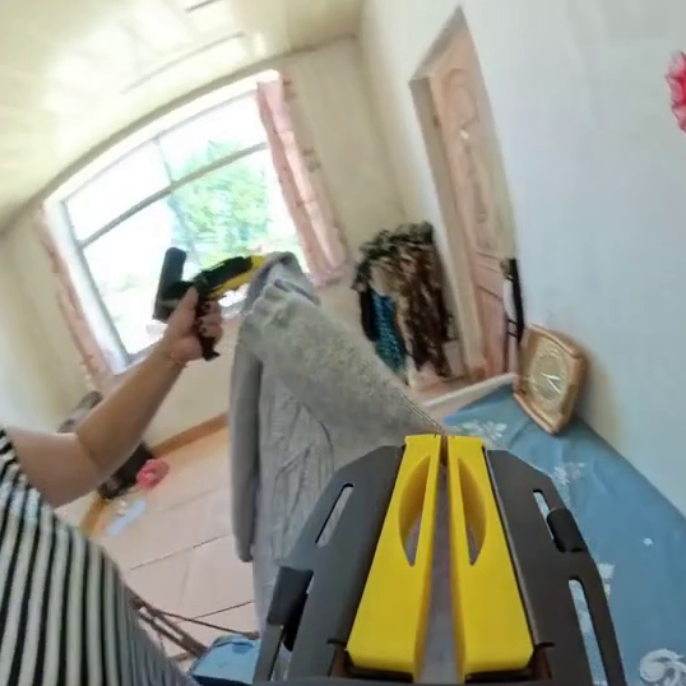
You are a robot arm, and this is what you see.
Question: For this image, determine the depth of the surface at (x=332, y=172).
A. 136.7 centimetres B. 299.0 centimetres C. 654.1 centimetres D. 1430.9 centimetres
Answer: B

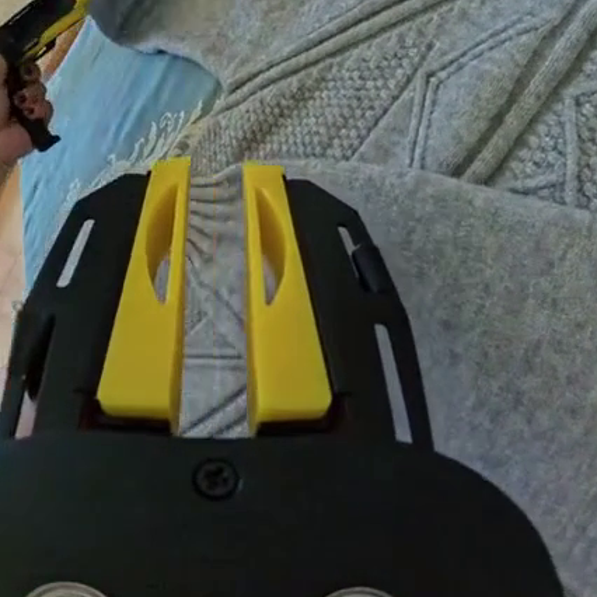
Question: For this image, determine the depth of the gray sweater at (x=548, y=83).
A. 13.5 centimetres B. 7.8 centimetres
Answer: A

